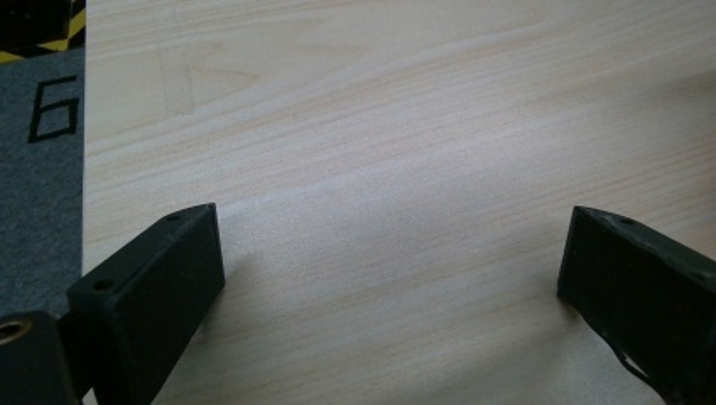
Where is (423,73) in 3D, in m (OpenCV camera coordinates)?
(0.024, -0.047, 0.134)

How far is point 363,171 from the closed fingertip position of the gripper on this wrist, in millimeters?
19

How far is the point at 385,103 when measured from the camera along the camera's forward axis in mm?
128

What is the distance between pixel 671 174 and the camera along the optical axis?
0.115 metres

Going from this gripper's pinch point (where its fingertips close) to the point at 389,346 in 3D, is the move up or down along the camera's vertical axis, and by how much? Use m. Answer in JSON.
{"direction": "down", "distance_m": 0.029}

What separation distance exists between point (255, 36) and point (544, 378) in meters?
0.149

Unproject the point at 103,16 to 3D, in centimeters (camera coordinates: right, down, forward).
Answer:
(-10.5, -7.7, 15.0)

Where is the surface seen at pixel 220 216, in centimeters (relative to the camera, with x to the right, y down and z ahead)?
(-4.1, 0.4, 10.9)

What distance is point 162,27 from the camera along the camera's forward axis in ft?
0.481

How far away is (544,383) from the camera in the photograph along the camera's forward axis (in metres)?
0.088

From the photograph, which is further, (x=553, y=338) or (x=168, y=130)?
(x=168, y=130)

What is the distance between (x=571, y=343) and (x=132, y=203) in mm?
130

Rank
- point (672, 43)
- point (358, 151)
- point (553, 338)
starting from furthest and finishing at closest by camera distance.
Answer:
point (672, 43) → point (358, 151) → point (553, 338)

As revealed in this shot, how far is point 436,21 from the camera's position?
0.147 m

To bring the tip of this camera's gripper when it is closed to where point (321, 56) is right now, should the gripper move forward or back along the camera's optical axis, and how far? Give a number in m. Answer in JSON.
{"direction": "forward", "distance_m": 0.025}

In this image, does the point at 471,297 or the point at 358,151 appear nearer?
the point at 471,297

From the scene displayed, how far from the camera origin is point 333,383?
0.291 ft

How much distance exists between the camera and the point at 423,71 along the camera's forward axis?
5.31 inches

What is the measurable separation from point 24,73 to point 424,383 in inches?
55.16

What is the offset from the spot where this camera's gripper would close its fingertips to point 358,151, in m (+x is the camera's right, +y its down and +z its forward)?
(-0.009, -0.024, 0.006)

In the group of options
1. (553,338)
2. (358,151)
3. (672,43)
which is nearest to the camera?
(553,338)

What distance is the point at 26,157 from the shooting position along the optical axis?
893 mm

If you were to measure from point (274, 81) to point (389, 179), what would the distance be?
58 mm

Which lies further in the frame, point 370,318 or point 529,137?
point 529,137

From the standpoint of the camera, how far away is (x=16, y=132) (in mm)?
932

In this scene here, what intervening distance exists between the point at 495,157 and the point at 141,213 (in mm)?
111

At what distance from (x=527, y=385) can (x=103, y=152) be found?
5.60 inches
